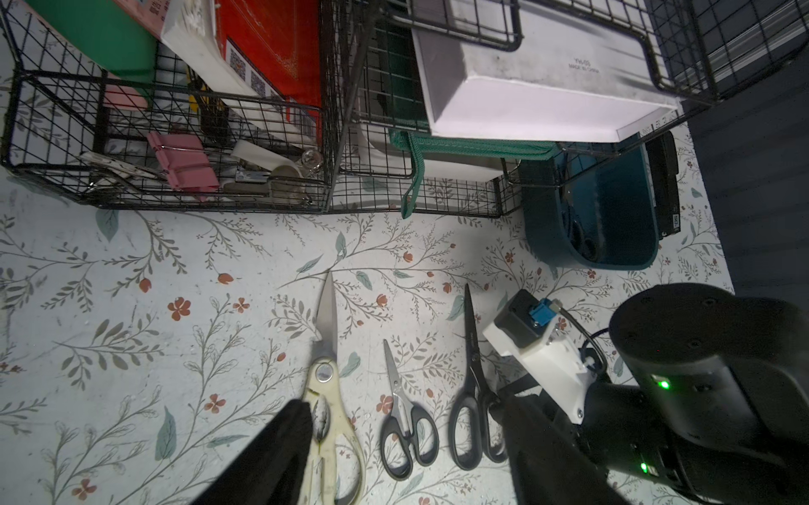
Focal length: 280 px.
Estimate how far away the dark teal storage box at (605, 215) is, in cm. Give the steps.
Physical span ≈ 17.2 cm
Edge pixels: (526, 232), (653, 206)
Span in the image = √((653 - 526)² + (232 - 206)²) = 130 px
Depth = focal length · physical span / span in the image = 280 · 17.2 / 130 = 37.0 cm
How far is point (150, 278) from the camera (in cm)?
23.4
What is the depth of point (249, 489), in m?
0.061
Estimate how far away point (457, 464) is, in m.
0.284
